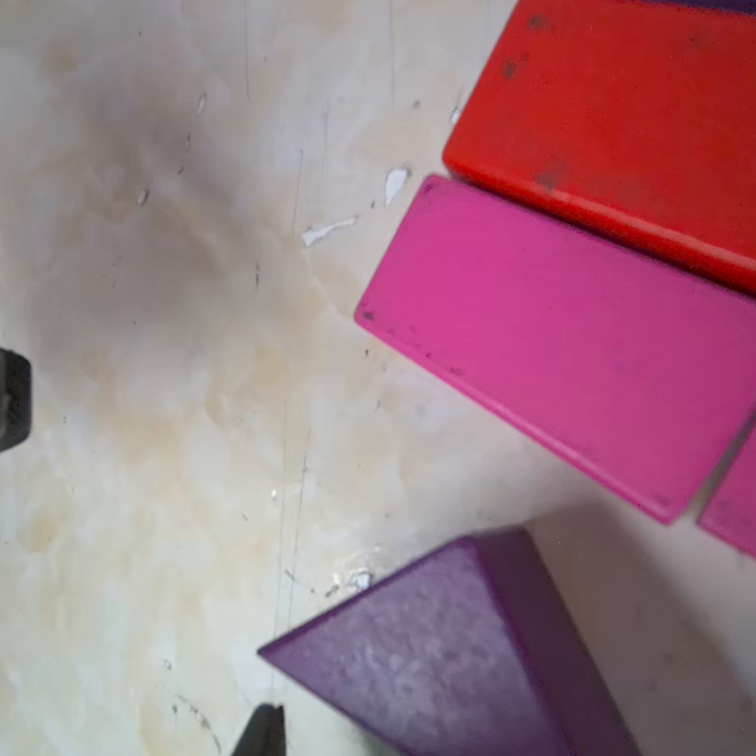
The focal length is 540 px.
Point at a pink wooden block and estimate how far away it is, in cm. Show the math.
Pixel: (625, 362)
Endpoints: (403, 220), (741, 427)
Apparent size = √((741 - 403)² + (427 - 220)²) = 396 px
Real size ≈ 6.0 cm
Depth = focal length × real size / apparent size = 540 × 6.0 / 396 = 8.2 cm
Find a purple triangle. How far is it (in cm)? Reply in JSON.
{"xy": [450, 657], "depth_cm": 7.0}
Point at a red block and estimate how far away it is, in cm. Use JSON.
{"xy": [736, 140], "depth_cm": 7.1}
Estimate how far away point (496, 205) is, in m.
0.089
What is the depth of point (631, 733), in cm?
8.3
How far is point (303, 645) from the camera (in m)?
0.083
